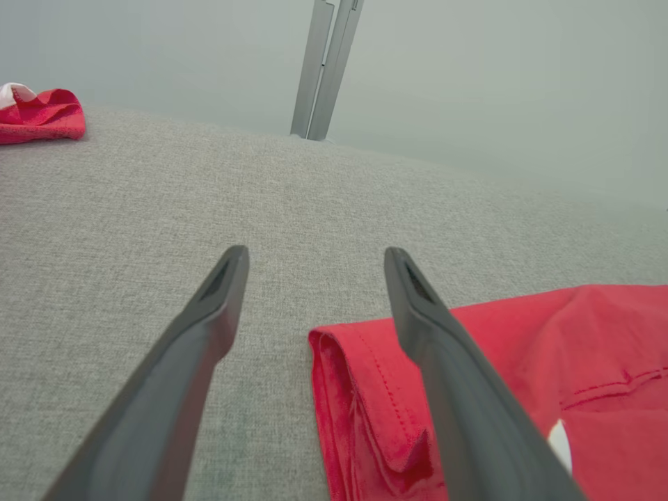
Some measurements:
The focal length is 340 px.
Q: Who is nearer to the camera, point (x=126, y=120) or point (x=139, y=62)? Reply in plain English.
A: In the depth comparison of point (x=126, y=120) and point (x=139, y=62), the closer one is point (x=126, y=120).
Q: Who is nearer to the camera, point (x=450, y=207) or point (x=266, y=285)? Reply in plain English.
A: In the depth comparison of point (x=450, y=207) and point (x=266, y=285), the closer one is point (x=266, y=285).
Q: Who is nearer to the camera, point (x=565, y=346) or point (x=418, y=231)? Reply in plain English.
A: In the depth comparison of point (x=565, y=346) and point (x=418, y=231), the closer one is point (x=565, y=346).
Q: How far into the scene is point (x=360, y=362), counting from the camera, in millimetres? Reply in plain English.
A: By my estimate, point (x=360, y=362) is 142 millimeters from the camera.
